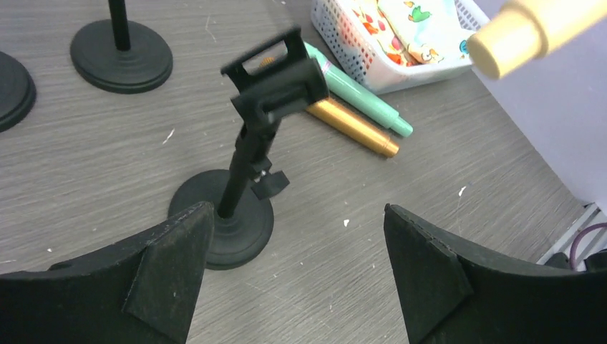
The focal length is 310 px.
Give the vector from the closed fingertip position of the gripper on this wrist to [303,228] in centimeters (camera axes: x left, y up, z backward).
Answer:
(-0.3, -4.8, -22.1)

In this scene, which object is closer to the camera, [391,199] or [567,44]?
[391,199]

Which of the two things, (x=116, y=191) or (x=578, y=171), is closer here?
(x=116, y=191)

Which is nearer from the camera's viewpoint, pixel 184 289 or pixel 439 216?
pixel 184 289

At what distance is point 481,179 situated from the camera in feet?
1.742

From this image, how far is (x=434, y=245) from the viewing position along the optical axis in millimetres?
94

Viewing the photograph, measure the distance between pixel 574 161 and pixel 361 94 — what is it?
48.9cm

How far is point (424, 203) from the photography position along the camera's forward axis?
45.8 cm

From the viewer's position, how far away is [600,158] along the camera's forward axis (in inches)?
23.12

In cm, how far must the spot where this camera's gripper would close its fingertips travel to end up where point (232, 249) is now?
18.9

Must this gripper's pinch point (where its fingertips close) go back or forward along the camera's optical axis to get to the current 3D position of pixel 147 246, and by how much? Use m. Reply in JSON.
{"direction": "back", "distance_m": 0.058}

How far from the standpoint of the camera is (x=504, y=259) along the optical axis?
8.1cm

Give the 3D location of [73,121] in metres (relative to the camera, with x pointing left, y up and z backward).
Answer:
(0.248, 0.057, -0.331)

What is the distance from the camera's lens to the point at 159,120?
0.368m

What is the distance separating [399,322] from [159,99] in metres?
0.393

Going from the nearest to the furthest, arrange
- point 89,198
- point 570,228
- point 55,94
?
point 89,198, point 55,94, point 570,228

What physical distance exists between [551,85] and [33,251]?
845 millimetres

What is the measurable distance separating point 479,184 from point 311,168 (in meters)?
0.310

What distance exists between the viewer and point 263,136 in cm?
19.0

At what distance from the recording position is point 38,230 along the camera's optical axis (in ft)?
0.905

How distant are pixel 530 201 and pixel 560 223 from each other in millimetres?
67

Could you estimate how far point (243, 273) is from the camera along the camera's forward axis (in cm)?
32.3

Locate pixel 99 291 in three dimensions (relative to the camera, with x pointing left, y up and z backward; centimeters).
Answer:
(4.5, -2.6, -6.7)

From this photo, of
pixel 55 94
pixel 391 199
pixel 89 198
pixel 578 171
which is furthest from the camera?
pixel 578 171

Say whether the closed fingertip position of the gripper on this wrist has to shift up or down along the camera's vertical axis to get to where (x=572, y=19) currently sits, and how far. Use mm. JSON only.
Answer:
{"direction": "up", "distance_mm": 84}

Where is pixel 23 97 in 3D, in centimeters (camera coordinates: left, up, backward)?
(28.3, 7.8, -30.9)

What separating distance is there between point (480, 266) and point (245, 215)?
0.931 ft
